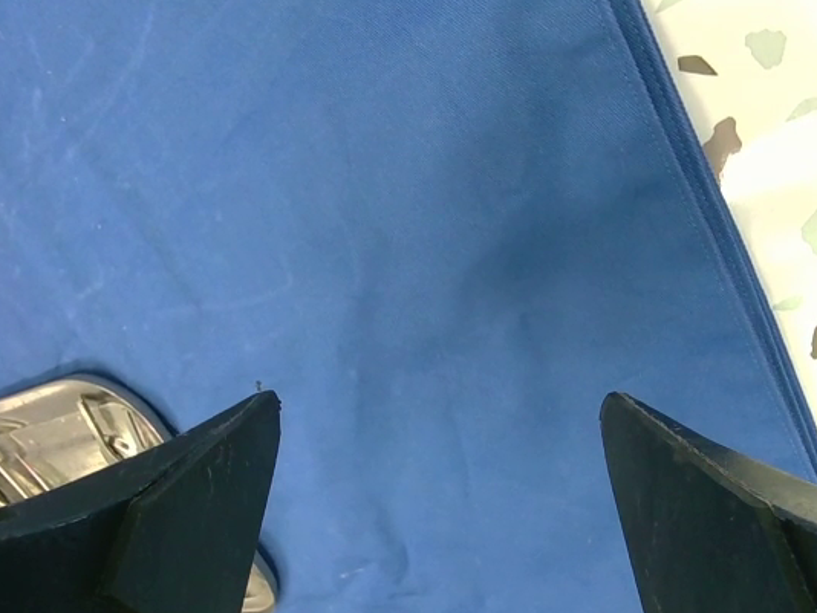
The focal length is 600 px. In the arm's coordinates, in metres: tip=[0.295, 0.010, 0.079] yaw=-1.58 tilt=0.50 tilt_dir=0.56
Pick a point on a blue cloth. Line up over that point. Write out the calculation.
Blue cloth: at (404, 193)
Spot straight below the gripper: (494, 304)
Gap right in the image ≈ -0.030 m
Gap up in the image ≈ 0.037 m
Image right, in the arm's axes = (cos(yaw), sin(yaw)) = (cos(-1.58), sin(-1.58)) = (-0.009, -1.000)
Image up, in the arm's axes = (-sin(yaw), cos(yaw)) = (1.000, -0.009)
Move = gap right * image right + gap up * image up = -0.030 * (-0.009, -1.000) + 0.037 * (1.000, -0.009) = (0.037, 0.030) m
New position = tip + move = (0.295, 0.010) + (0.037, 0.030) = (0.332, 0.040) m
Distance to move = sqrt(0.037^2 + 0.030^2) = 0.048 m
Lined up before moving (within 0.02 m)? 0.048 >= 0.02, so no
